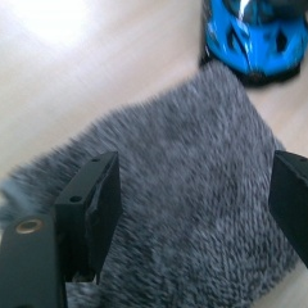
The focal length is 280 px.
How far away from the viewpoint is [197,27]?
19.8 cm

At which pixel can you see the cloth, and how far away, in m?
[191, 186], 0.146 m

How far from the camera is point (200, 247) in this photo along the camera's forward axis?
13.4 cm

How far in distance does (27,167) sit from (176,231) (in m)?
0.084

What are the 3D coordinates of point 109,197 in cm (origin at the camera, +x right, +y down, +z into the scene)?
(-1.4, 1.4, 8.9)

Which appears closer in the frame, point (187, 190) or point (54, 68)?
point (187, 190)

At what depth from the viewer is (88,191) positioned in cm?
7.5

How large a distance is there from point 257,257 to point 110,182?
8.5cm

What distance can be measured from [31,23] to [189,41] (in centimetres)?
11.3

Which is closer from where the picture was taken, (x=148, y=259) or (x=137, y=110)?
(x=148, y=259)

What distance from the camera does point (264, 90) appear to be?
0.174 metres

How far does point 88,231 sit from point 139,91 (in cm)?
12.0

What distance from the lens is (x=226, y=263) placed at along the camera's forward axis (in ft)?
0.429

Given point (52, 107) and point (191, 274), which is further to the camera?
point (52, 107)

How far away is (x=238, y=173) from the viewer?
0.144 m

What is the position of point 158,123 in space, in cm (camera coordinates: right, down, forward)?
(0.3, -1.8, 16.4)

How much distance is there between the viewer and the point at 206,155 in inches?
6.05

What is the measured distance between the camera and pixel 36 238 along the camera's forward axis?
0.063 m
